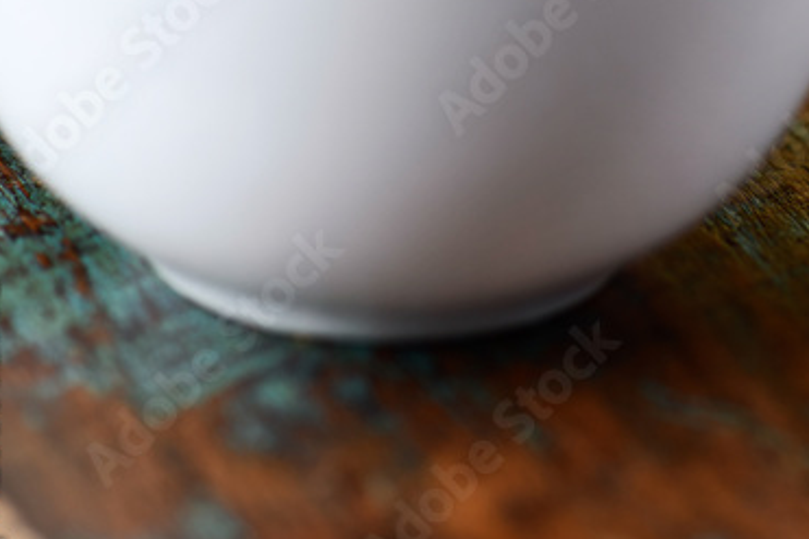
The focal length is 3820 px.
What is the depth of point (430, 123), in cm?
30.1
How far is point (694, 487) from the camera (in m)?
0.31
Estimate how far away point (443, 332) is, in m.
0.32
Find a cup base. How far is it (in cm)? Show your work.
Pixel: (376, 324)
Edges: (158, 276), (598, 289)
Apparent size = √((598 − 158)² + (289 − 276)²) = 440 px
Real size ≈ 3.7 cm
Distance = focal length × real size ÷ apparent size = 3820 × 3.7 ÷ 440 = 32.1 cm
